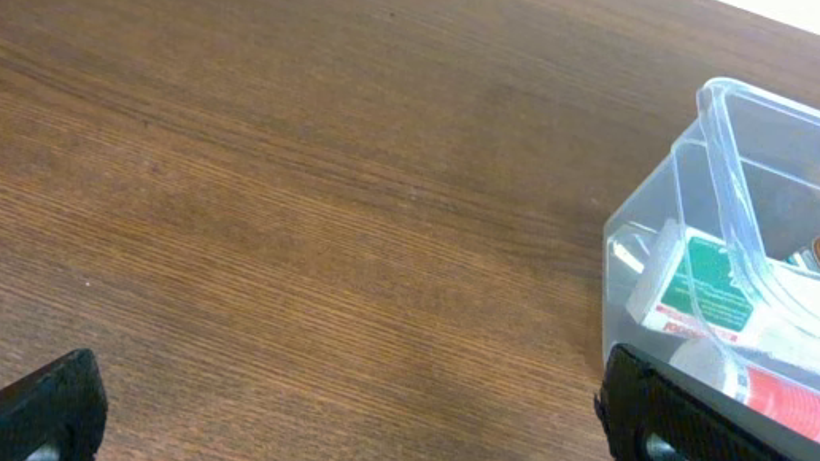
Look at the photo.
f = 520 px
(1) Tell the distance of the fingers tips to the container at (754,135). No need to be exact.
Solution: approximately 25 centimetres
